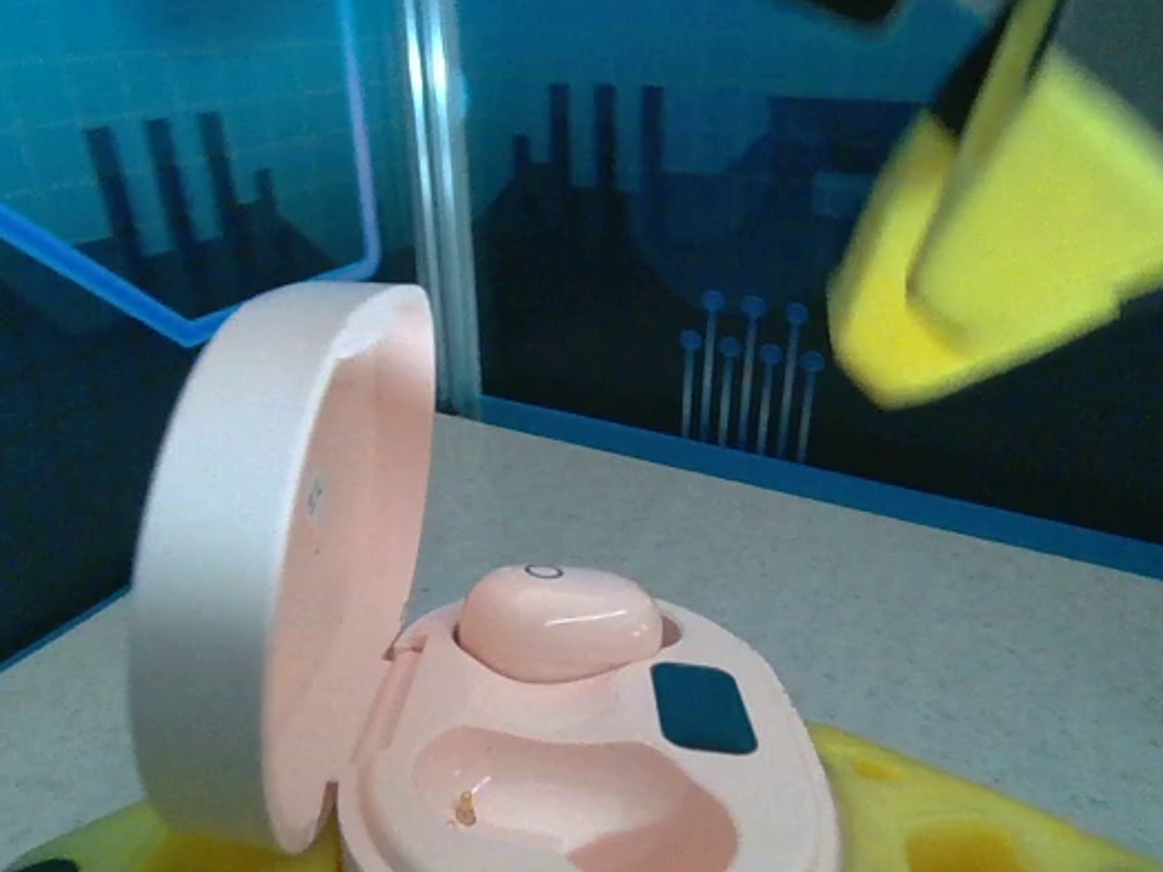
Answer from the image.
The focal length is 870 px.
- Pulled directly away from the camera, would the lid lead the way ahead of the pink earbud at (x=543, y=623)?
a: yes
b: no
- b
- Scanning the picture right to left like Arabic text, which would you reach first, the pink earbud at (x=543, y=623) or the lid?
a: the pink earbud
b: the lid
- a
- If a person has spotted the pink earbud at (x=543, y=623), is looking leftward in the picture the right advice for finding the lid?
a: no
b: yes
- b
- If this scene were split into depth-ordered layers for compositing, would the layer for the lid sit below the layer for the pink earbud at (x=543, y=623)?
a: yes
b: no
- b
